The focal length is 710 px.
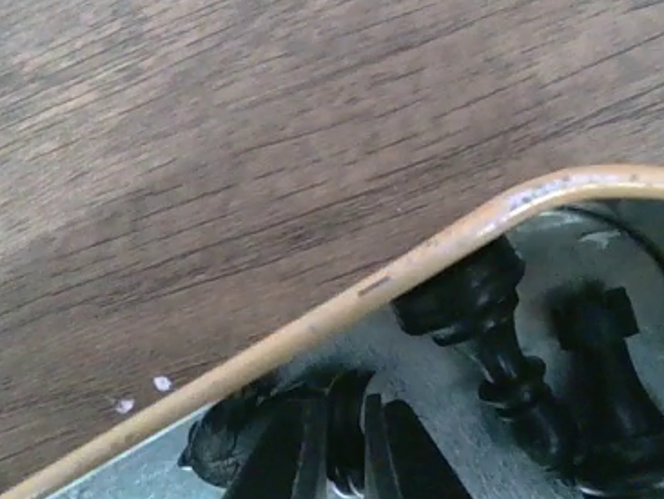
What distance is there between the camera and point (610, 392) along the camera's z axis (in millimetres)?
98

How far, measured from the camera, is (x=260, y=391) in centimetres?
11.4

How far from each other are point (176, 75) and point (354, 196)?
3.9 cm

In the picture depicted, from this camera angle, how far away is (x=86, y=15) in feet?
0.420

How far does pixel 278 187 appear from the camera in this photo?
0.121m

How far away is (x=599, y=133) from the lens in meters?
0.112

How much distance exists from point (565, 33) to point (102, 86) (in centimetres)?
8.2

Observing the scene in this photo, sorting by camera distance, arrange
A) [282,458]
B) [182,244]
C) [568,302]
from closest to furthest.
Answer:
[282,458]
[568,302]
[182,244]

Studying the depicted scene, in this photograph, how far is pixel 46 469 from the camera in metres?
0.124

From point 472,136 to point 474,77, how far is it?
0.010m

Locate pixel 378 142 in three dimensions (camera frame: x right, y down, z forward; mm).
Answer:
(8, -18, 118)

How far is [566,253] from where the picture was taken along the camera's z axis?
10.5 centimetres

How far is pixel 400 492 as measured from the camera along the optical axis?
7.1cm

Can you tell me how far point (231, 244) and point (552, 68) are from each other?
6.1 cm

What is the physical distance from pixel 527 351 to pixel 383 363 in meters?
0.022

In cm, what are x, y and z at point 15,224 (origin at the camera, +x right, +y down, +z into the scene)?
(-5.8, -0.5, 13.0)

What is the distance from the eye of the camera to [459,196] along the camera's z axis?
11.6cm

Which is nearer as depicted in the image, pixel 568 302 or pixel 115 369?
pixel 568 302

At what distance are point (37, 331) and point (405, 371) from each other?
66 mm

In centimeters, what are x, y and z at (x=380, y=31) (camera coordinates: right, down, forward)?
(0.8, -3.7, 11.8)

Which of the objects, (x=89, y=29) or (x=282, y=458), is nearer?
(x=282, y=458)

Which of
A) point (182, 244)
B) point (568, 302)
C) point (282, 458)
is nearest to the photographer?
point (282, 458)

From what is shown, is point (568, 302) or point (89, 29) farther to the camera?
point (89, 29)
